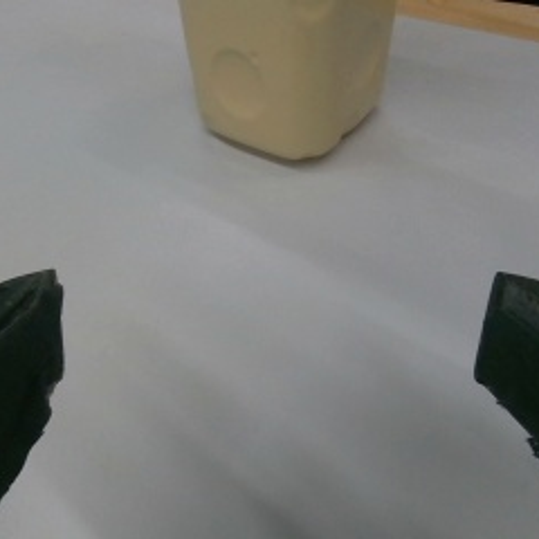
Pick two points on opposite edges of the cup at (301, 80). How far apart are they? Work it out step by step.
True span ≈ 9.5 cm
Endpoints: (194, 80), (382, 80)
Apparent span = 382 - 194 = 188 px
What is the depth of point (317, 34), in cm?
19.3
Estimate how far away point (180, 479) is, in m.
0.155
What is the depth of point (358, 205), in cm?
22.4
